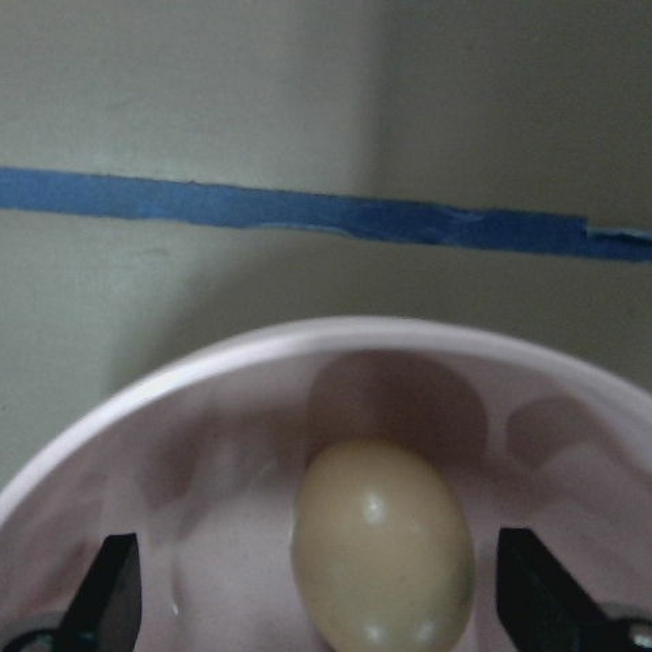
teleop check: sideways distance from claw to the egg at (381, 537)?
Close to 0.5 in right.
